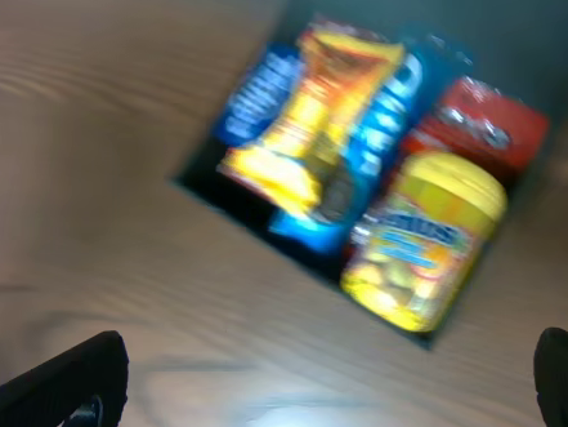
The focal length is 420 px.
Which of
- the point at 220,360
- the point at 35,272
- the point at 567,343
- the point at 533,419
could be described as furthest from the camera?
the point at 35,272

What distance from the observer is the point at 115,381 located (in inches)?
3.75

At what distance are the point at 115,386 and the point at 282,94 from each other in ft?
0.715

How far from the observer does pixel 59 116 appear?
45.4 centimetres

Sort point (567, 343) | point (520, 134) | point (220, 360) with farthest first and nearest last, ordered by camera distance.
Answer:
1. point (220, 360)
2. point (520, 134)
3. point (567, 343)

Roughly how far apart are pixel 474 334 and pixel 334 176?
0.142m

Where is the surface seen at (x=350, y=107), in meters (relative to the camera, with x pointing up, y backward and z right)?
(0.070, -0.275, 0.045)

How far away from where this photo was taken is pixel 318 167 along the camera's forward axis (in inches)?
10.42

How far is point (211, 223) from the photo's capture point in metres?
0.359

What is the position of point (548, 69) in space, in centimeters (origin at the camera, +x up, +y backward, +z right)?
(11.1, -30.0, 20.3)

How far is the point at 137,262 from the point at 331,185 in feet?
0.647

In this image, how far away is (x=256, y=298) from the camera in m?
0.327

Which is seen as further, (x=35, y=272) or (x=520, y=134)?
(x=35, y=272)

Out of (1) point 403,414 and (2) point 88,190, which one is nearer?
(1) point 403,414

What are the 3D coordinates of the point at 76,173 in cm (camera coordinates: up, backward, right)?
(3.9, -42.4, -19.9)

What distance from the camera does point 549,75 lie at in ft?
0.978

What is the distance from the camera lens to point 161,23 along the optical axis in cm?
44.5

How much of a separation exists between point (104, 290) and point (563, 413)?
14.30 inches

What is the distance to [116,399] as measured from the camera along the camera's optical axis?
0.096m

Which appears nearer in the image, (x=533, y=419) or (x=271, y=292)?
(x=533, y=419)

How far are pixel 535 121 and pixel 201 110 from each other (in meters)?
0.281

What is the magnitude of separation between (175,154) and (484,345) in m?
0.299

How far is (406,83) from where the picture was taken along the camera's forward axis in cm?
28.3
